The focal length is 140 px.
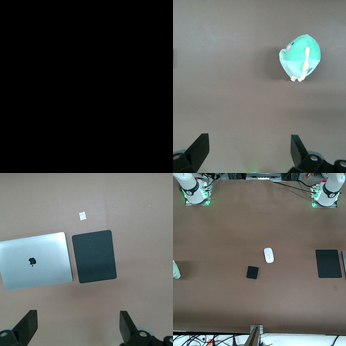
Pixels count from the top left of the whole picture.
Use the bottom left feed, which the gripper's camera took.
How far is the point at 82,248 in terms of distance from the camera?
58.4cm

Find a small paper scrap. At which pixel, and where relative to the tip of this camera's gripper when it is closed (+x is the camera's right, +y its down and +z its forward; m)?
(83, 215), offset (-0.003, -0.239, 0.400)

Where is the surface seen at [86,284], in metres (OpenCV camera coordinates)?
(0.001, 0.108, 0.610)

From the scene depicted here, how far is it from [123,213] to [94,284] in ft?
1.041

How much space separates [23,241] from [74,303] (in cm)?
34.1

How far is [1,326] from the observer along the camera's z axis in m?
0.656

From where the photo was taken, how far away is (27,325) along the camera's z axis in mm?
125

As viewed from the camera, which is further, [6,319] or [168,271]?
[6,319]

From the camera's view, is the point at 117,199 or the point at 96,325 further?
the point at 96,325

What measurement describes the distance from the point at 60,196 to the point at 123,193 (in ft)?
0.816

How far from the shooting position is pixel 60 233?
0.568 m

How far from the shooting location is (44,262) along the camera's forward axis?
0.588 m

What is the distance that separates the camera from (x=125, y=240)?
57.5cm

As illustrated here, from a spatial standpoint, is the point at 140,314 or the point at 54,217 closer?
the point at 54,217

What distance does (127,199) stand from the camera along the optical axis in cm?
54.9

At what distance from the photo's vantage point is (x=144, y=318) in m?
0.627

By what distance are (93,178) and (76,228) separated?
0.670 feet

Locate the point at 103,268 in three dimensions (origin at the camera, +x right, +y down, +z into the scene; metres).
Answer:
(0.071, 0.036, 0.595)
